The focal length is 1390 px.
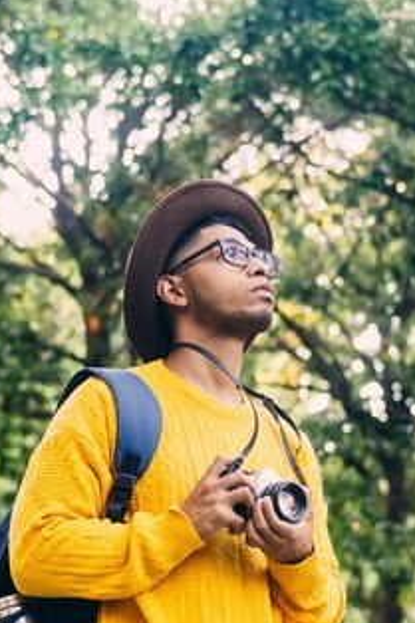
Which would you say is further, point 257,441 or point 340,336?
point 340,336

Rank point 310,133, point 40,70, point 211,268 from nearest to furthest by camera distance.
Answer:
1. point 211,268
2. point 40,70
3. point 310,133

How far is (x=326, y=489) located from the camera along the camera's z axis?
35.0 feet

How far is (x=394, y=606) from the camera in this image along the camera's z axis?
438 inches

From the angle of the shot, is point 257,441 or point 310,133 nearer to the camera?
point 257,441

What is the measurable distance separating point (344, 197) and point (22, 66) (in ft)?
10.5

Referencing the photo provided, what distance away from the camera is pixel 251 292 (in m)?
3.06

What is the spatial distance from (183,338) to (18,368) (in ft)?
26.4

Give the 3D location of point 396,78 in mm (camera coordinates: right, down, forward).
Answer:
(1330, -1646, 9811)

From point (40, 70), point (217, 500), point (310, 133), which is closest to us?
point (217, 500)

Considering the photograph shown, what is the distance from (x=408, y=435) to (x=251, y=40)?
3.29 meters

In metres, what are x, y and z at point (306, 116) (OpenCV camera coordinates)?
(0.75, -1.47, 10.46)

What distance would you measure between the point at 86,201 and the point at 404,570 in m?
3.73

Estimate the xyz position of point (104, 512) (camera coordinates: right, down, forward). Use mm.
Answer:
(-203, 397, 2751)

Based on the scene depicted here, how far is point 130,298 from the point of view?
10.6 feet

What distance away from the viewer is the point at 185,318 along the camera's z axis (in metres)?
3.12

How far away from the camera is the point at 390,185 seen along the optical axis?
10493 millimetres

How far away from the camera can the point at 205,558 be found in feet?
8.95

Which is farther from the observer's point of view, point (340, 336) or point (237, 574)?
point (340, 336)

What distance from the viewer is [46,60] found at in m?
8.83

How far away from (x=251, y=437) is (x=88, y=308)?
770 cm

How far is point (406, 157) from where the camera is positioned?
1029cm

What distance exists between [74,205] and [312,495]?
27.4 ft
